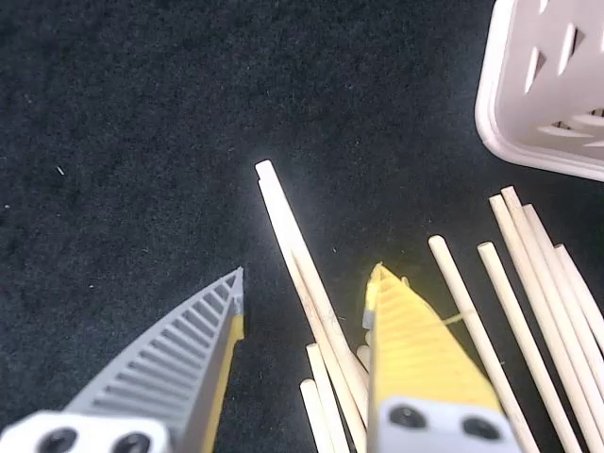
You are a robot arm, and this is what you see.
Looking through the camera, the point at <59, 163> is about 16.2cm away.
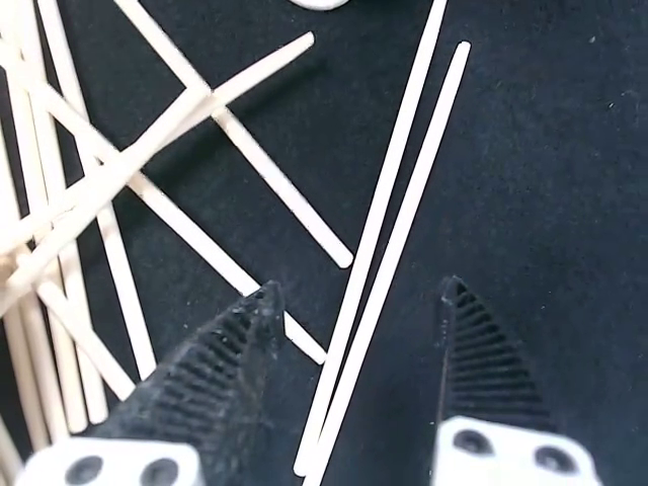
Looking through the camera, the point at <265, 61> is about 16.9cm away.
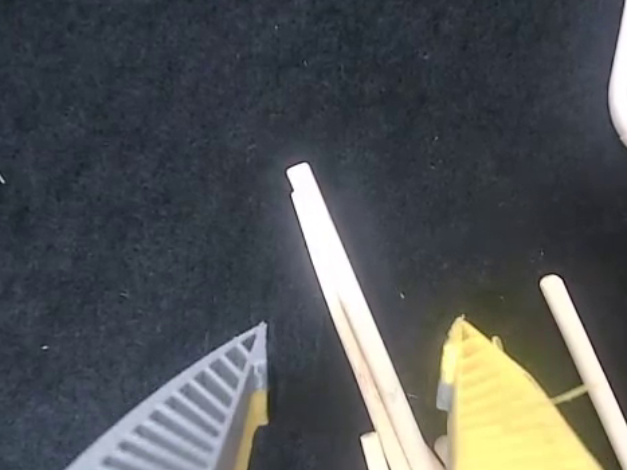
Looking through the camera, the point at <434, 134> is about 16.2cm away.
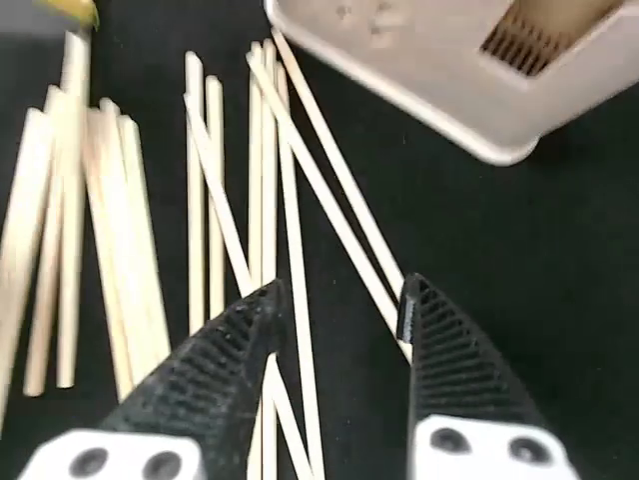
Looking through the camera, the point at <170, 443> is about 7.5cm away.
